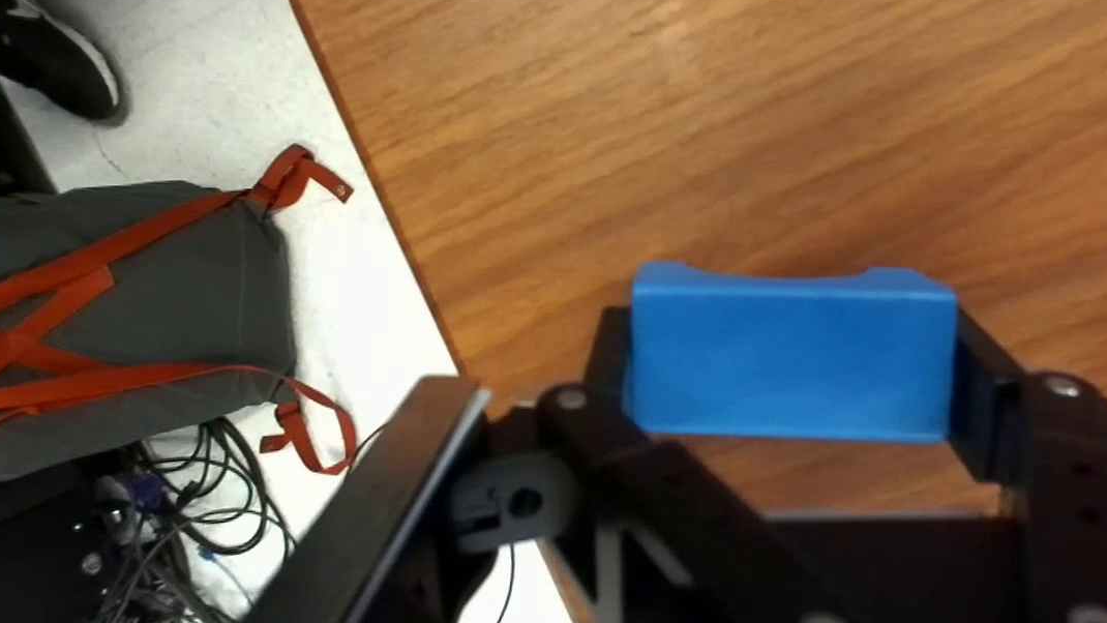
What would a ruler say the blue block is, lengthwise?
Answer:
The longest visible dimension of the blue block is 62 mm.
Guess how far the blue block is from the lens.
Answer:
From where the picture was taken, the blue block is about 146 mm away.
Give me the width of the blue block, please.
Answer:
Side to side, the width of the blue block is about 31 mm.
